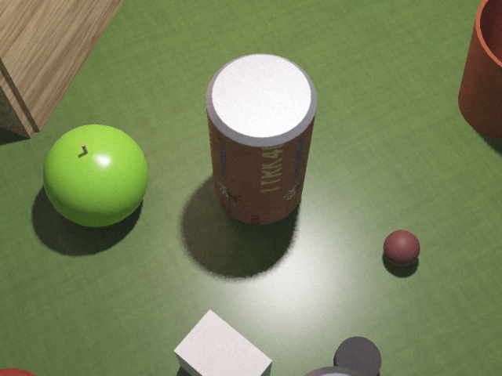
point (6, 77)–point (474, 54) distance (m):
0.325
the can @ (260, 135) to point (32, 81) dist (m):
0.201
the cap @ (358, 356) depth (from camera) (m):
0.431
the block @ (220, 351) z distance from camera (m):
0.401
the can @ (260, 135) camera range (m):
0.378
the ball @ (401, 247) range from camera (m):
0.453
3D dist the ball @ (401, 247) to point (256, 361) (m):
0.130
